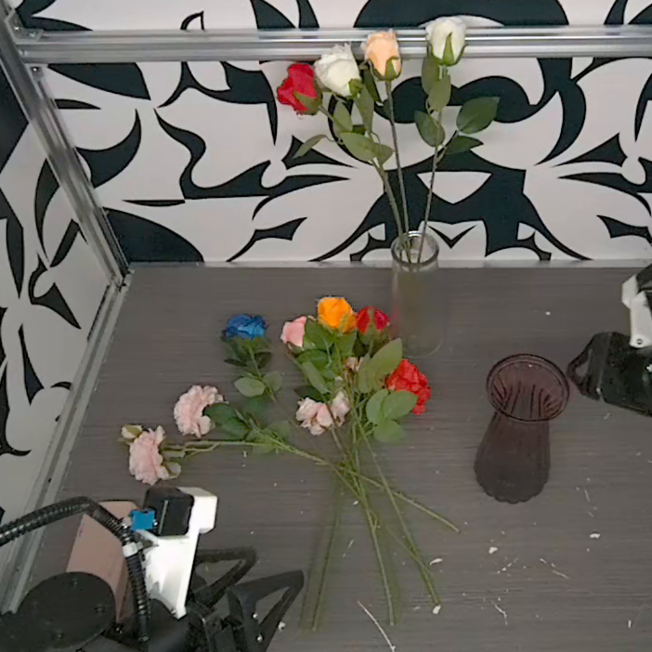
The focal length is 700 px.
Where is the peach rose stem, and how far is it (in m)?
(383, 51), 0.884 m
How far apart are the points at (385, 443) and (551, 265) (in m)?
0.49
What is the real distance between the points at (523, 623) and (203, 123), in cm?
84.2
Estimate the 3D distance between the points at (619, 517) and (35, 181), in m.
0.97
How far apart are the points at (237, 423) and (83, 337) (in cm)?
40.4
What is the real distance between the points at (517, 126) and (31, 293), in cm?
76.9
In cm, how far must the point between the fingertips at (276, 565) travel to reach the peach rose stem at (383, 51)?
62.3
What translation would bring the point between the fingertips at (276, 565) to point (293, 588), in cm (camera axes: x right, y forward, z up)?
2.1, -3.3, -0.9
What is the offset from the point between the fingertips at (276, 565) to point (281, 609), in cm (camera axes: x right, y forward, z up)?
1.4, -4.4, -2.3
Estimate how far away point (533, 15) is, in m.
0.95
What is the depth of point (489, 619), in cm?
86.0
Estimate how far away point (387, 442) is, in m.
1.01
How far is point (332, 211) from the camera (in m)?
1.20
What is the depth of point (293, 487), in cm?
97.2
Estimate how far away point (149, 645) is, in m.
0.52
